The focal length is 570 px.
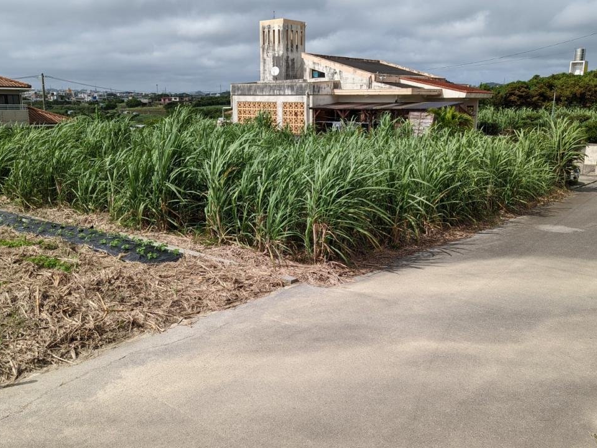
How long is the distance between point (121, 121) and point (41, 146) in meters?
1.58

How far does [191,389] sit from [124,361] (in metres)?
0.74

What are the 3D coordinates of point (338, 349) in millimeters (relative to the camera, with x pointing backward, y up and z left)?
(-4411, -973, -311)

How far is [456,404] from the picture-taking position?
3.63m

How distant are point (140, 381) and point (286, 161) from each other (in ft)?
14.3

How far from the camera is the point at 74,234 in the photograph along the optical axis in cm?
763

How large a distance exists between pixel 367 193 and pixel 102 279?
3482 millimetres

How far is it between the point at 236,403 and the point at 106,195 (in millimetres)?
6116

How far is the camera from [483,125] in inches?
961

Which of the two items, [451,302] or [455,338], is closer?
[455,338]

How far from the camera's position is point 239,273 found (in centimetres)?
609

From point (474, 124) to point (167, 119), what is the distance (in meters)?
14.1

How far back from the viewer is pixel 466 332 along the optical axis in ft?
15.7

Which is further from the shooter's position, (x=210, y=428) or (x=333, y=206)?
(x=333, y=206)

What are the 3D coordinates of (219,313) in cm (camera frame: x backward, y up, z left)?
(-521, -82, 73)

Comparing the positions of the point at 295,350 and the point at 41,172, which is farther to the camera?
the point at 41,172

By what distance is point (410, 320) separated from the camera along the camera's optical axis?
5027 mm

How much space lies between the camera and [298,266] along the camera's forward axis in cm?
645

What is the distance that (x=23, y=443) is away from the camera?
10.4 feet

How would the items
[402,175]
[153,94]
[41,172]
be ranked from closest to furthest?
[402,175] < [41,172] < [153,94]

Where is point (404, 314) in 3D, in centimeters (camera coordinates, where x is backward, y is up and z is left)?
(-516, -82, -96)

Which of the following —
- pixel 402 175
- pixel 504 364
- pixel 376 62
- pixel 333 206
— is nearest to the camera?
pixel 504 364

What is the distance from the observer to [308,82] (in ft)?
79.5
